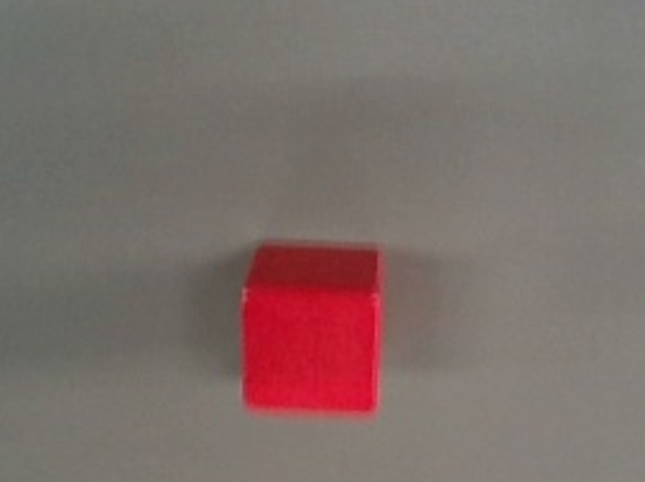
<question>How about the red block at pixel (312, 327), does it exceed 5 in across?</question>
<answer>no</answer>
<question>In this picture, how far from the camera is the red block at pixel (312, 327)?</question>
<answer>The red block at pixel (312, 327) sits about 349 mm away.</answer>
